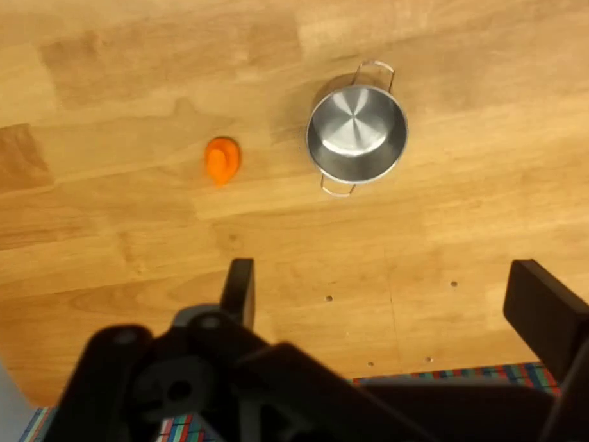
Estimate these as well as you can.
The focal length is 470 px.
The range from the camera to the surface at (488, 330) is 623 mm.
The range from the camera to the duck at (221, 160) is 490 mm.
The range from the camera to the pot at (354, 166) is 490 mm.
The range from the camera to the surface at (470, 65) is 461 mm.
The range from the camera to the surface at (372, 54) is 463 mm.
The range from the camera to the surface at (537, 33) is 444 mm.
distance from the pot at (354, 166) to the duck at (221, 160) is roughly 139 mm
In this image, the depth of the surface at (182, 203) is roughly 561 mm.
